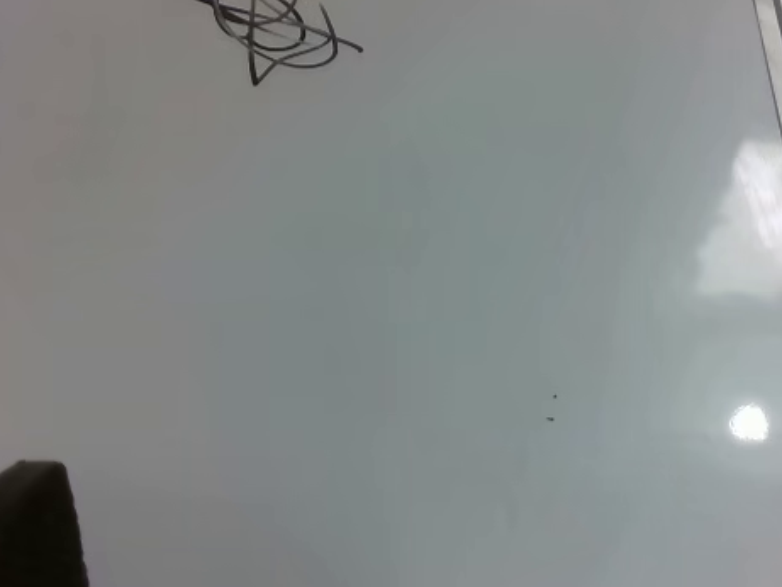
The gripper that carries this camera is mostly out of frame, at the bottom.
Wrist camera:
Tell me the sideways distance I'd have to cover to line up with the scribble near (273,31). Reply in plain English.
Laterally, the scribble near (273,31) lies away from the gripper tips by 0.102m to the left.
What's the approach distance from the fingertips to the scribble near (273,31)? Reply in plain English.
The forward offset of the scribble near (273,31) from the gripper's fingertips along the gripper's axis is 0.399m.
